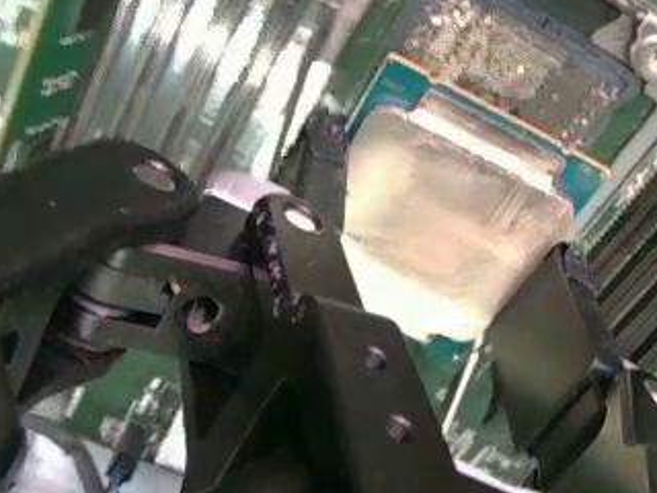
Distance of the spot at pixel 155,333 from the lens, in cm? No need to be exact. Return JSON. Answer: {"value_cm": 10}
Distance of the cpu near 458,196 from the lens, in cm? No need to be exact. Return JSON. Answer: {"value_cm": 14}
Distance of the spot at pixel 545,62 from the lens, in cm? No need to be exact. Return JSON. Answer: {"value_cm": 17}
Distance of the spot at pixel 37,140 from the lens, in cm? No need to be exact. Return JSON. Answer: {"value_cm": 17}
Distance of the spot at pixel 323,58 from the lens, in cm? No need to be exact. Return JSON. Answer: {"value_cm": 17}
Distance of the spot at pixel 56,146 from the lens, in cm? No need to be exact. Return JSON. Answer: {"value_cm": 18}
